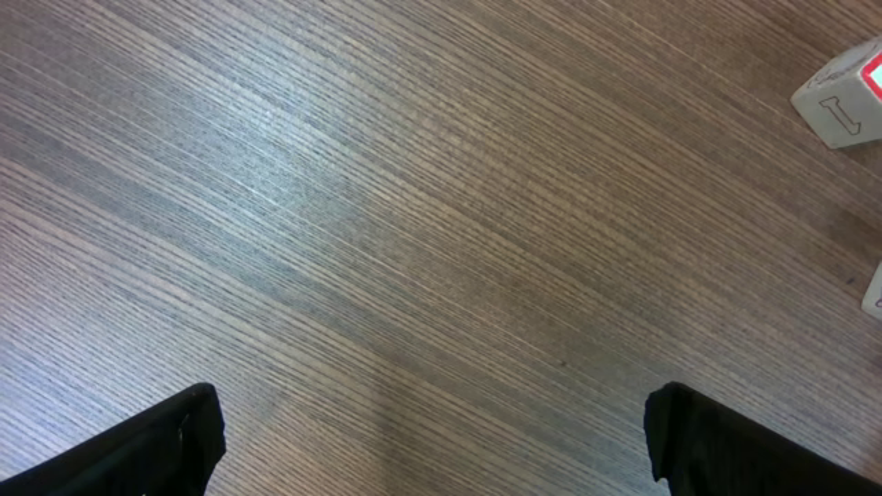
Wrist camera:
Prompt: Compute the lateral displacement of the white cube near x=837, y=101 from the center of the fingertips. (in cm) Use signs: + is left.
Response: -15.8

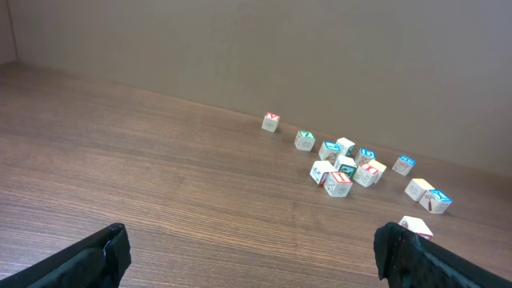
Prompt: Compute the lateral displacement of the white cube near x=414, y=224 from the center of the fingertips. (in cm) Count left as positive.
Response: -22.3

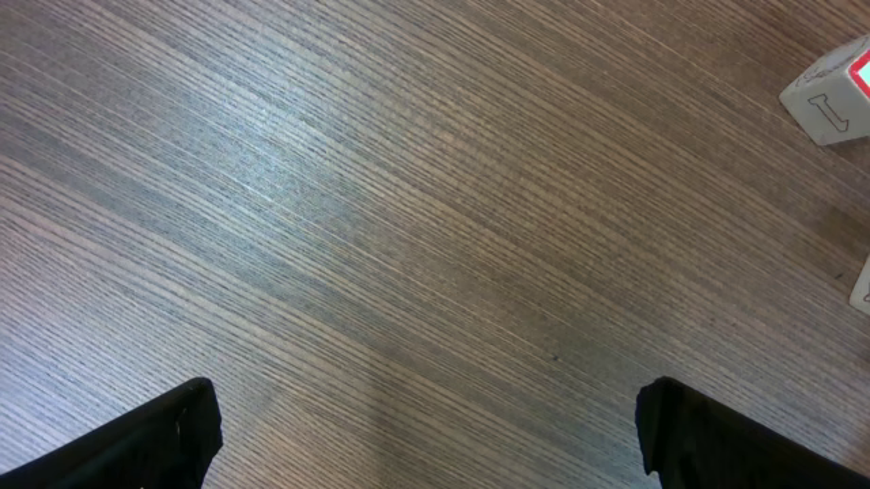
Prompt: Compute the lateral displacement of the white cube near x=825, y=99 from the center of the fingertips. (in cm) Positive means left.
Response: -15.8

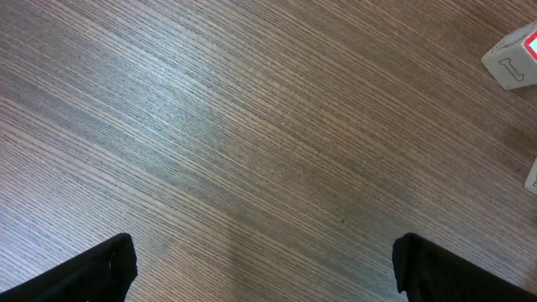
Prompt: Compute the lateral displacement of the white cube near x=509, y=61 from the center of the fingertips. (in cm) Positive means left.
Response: -15.7

